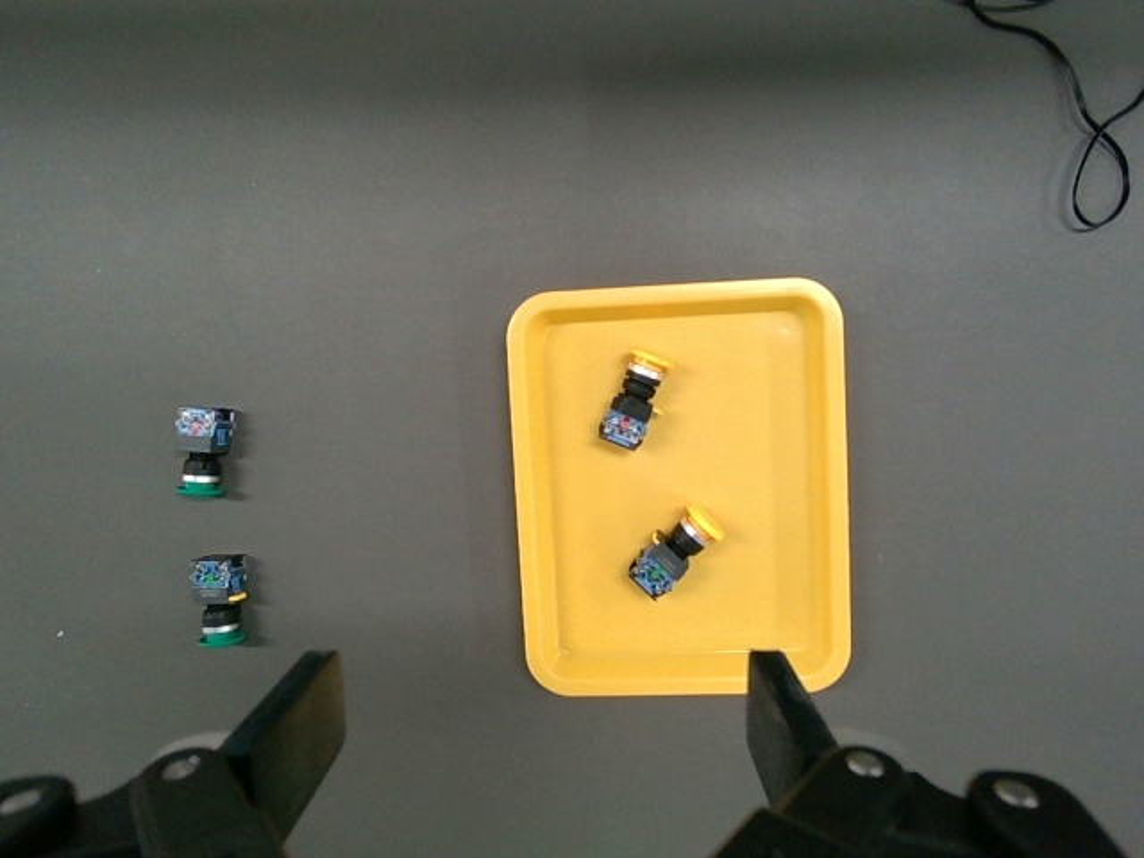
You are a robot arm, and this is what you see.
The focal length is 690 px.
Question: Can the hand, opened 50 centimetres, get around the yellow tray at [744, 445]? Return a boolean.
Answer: true

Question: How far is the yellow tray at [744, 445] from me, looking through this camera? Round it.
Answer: 0.58 metres

